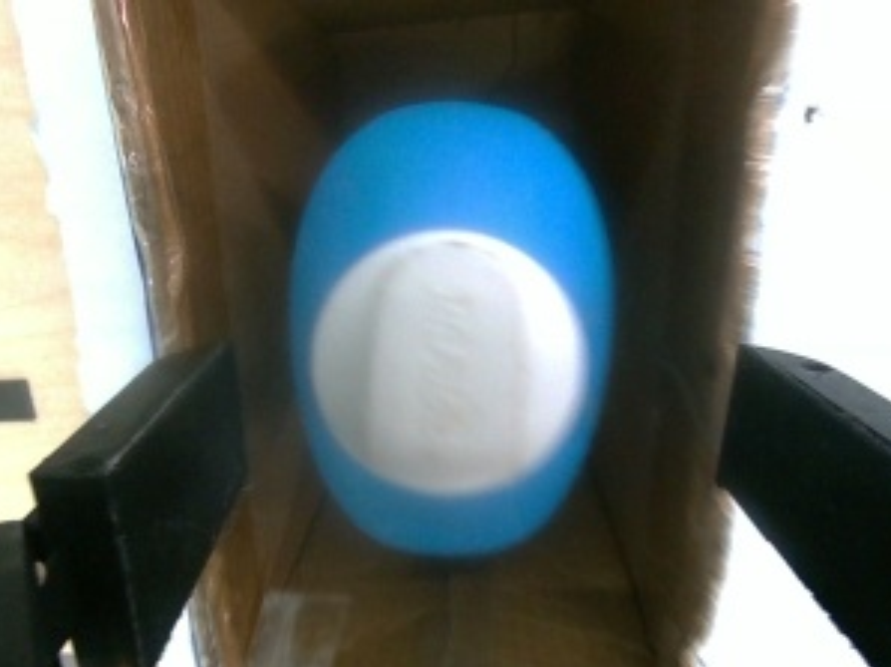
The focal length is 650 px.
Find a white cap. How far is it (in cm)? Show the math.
Pixel: (452, 369)
Endpoints: (449, 231), (449, 492)
Size in pixels = 492 - 231 = 261 px
True size ≈ 4.5 cm
Depth = focal length * true size / size in pixels = 650 * 4.5 / 261 = 11.2 cm
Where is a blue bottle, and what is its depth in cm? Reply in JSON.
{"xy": [452, 273], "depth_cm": 10.4}
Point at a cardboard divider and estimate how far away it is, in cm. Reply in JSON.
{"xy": [548, 626], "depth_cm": 14.2}
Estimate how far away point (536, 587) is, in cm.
15.0
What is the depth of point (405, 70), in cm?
25.0
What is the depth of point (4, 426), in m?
0.326
